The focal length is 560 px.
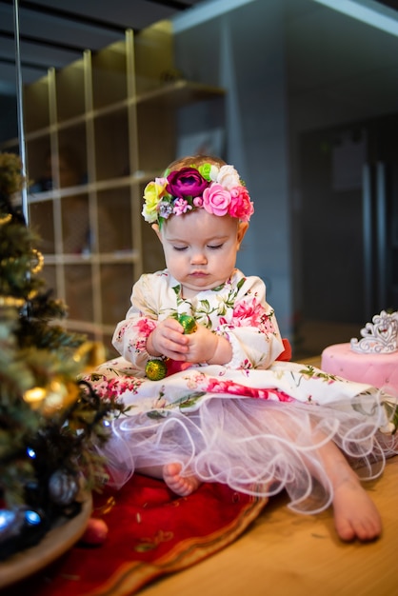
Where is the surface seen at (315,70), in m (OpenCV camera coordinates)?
(0.73, -1.42, 3.54)

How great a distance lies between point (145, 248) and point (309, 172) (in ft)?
3.87

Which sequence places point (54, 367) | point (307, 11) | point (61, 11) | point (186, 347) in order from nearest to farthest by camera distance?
point (54, 367)
point (186, 347)
point (61, 11)
point (307, 11)

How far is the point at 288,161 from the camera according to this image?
358 cm

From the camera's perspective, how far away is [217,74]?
3742 millimetres

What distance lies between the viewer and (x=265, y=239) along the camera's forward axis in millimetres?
3633

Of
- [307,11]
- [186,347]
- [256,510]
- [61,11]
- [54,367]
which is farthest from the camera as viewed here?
[307,11]

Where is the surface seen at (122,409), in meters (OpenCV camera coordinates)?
(-0.12, 0.18, 0.92)

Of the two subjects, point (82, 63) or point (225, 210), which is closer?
point (225, 210)

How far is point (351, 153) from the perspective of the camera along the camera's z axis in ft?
11.7

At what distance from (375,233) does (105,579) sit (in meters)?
3.13

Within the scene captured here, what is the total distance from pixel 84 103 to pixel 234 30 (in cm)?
111

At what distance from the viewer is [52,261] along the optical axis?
3.84 metres

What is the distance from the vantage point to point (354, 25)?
316 cm

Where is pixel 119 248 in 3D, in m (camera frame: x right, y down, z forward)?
(-0.54, -0.34, 3.84)

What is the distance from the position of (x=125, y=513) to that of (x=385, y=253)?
298cm

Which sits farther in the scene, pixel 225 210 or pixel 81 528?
pixel 225 210

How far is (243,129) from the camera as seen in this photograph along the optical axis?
3.64 meters

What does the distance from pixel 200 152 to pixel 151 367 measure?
2.80 metres

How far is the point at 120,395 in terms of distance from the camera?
1.07 meters

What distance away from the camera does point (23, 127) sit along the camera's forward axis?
48.4 inches

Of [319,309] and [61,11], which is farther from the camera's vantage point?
[319,309]

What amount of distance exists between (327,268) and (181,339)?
287 centimetres
